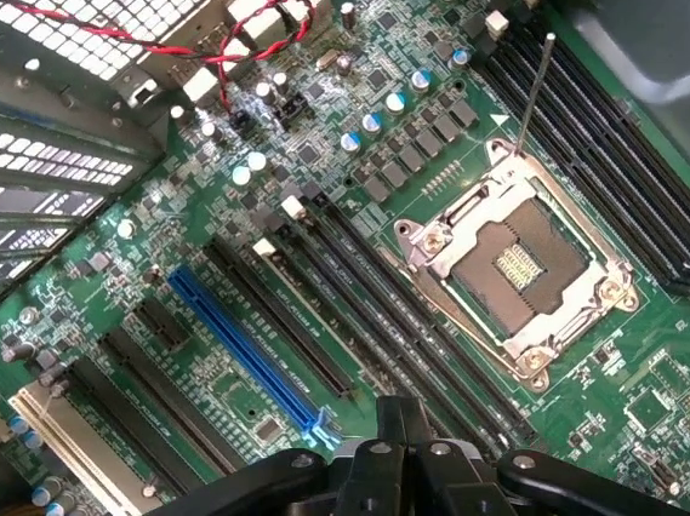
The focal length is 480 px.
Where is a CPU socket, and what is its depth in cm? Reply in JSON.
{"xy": [525, 274], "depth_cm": 21.9}
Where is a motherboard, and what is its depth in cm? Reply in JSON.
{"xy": [338, 244], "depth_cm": 21.6}
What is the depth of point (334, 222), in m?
0.212
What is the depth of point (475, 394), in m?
0.220
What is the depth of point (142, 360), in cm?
21.3
